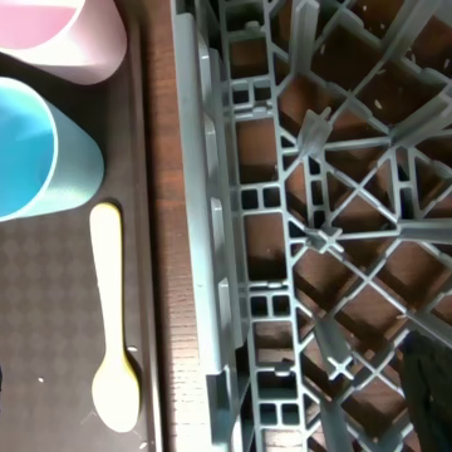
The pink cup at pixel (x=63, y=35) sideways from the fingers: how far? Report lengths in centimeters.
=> left: 6.7 cm
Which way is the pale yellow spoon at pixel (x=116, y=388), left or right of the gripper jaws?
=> left
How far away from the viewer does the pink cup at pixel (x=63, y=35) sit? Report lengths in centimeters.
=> 20.7 cm
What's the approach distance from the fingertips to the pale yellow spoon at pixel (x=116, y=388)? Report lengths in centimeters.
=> 13.5 cm
